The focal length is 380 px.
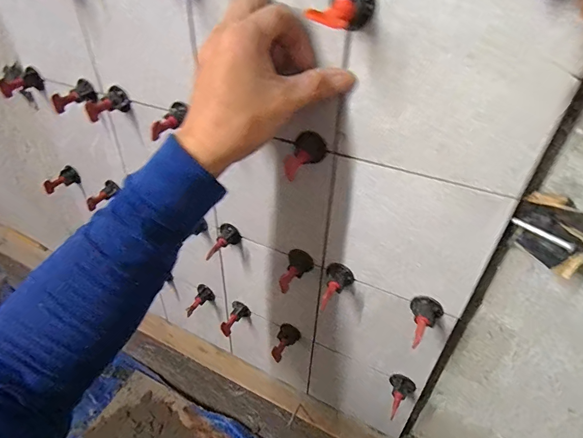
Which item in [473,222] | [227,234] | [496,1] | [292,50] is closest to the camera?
[496,1]

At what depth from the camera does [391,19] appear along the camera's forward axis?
26.4 cm

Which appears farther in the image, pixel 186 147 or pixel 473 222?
pixel 473 222

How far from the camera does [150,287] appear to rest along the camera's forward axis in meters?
0.301

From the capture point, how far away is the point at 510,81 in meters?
0.255

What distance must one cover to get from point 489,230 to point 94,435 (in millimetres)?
1018

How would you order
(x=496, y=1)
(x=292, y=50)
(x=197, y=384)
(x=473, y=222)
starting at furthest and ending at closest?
(x=197, y=384) > (x=473, y=222) > (x=292, y=50) > (x=496, y=1)

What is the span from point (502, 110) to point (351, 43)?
0.385ft

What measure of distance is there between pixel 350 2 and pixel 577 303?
0.319m

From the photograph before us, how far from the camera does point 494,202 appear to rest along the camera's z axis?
0.306 meters

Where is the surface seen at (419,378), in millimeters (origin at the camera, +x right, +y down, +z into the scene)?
(157, 196, 474)

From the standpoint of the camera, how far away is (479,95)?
0.268 m

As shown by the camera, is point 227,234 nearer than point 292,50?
No

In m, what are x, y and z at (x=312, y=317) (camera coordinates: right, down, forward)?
(0.027, 0.132, 0.508)

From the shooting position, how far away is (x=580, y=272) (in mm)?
330

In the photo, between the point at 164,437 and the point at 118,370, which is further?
the point at 118,370

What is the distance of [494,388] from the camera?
0.456m

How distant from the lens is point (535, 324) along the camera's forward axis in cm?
38.0

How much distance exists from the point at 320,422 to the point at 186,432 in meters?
0.432

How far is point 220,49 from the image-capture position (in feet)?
0.849

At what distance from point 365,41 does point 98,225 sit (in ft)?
0.783

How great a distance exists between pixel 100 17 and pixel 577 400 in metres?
0.636

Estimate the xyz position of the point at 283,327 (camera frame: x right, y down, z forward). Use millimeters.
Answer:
(-13, 158, 549)
